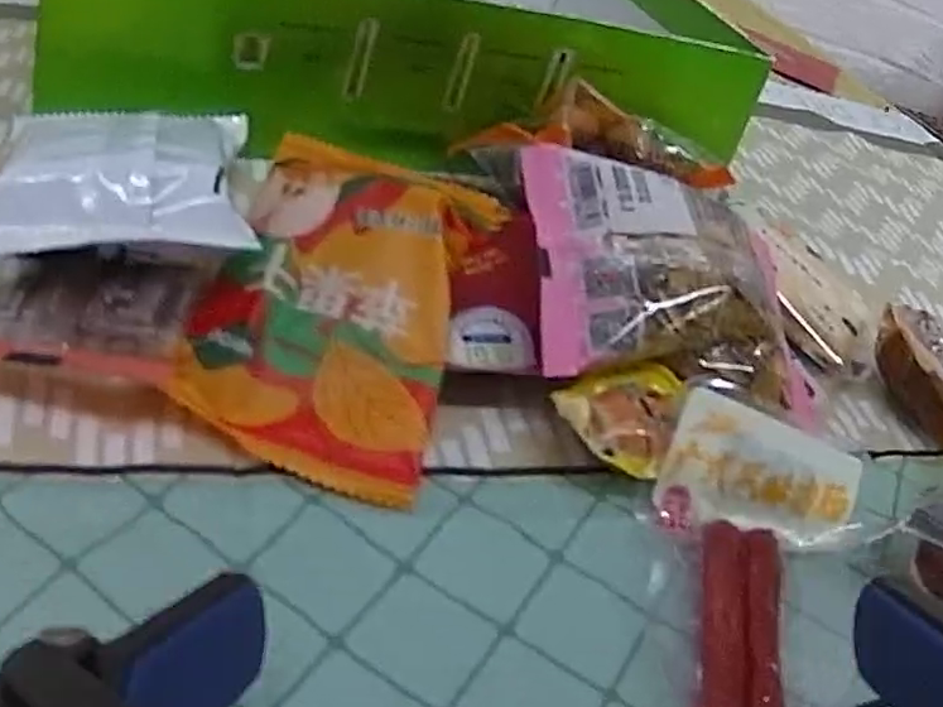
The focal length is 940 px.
How wide should I open the fingers to get around the orange bag located at (318, 340)? In cm, please.
About 6.1 cm across.
What is the true 3D distance from the green box located at (374, 14) to the orange bag located at (318, 340)? In cm, please.
Roughly 12.7 cm in a straight line.
